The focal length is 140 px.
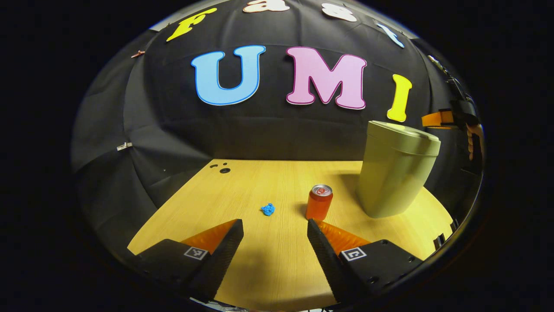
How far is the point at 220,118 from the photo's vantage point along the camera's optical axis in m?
0.575

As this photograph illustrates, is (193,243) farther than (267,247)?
No

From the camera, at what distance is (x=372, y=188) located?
1.094ft

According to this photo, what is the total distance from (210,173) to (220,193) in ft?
0.600

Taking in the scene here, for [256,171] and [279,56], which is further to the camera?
[256,171]

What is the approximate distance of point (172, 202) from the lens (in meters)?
0.382

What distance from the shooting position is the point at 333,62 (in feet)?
1.320

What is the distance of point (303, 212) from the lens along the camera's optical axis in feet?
1.274

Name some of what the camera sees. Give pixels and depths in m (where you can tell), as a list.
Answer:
- wooden table (259, 182): 0.547 m
- bin (396, 173)
- crumpled paper (268, 209): 0.387 m
- pop can (319, 203): 0.319 m

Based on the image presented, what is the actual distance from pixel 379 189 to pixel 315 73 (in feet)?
1.730

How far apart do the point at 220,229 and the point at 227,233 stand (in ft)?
0.039

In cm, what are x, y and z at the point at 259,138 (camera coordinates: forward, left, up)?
(64.1, 8.0, 11.8)

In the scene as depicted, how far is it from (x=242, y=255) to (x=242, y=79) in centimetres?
67.0

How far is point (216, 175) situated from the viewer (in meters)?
0.587

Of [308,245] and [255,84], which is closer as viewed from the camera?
[308,245]

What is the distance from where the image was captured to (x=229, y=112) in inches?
22.12

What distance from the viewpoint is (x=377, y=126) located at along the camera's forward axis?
29.8cm

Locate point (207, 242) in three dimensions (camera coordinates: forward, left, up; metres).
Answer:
(0.087, 0.058, -0.079)
